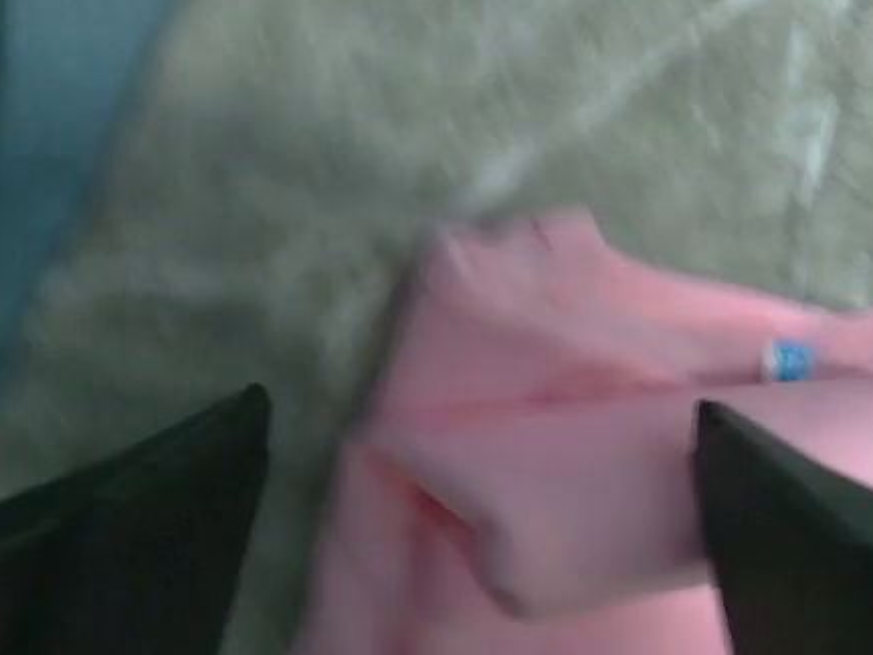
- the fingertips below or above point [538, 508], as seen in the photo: above
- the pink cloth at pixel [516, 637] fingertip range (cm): 5.0
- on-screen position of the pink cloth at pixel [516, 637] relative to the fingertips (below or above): below
